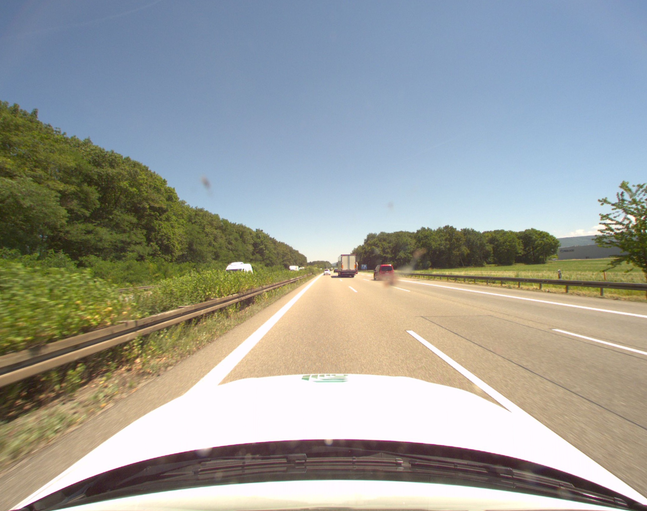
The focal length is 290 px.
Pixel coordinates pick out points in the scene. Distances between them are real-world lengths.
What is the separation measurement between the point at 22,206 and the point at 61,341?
1241 inches

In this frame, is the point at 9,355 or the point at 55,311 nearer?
the point at 9,355

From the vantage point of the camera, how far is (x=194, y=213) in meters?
78.5

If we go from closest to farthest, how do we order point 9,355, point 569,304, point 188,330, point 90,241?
1. point 9,355
2. point 188,330
3. point 569,304
4. point 90,241

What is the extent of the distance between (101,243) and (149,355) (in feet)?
146

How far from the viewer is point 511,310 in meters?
9.60

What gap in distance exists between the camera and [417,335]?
6.30 m

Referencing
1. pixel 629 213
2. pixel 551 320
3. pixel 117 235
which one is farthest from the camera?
pixel 117 235

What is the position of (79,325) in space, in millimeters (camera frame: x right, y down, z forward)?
(-3134, 890, 3603)

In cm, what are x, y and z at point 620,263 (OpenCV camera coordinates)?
(1871, 50, 1817)

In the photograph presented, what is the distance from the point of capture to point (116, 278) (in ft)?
111

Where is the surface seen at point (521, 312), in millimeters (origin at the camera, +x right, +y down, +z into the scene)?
(6445, 1848, 9311)

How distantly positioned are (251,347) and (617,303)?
44.8 ft

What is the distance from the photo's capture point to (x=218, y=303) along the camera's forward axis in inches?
325

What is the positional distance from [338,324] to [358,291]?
37.1 feet

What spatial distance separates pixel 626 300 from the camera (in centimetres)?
1195

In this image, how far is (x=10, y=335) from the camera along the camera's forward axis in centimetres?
286

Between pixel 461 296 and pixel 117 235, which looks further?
pixel 117 235

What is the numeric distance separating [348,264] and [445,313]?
3905 centimetres

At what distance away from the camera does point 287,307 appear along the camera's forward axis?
1167 centimetres

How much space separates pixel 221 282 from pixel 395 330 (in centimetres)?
608

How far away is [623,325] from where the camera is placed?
714 centimetres

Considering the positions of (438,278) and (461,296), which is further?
(438,278)
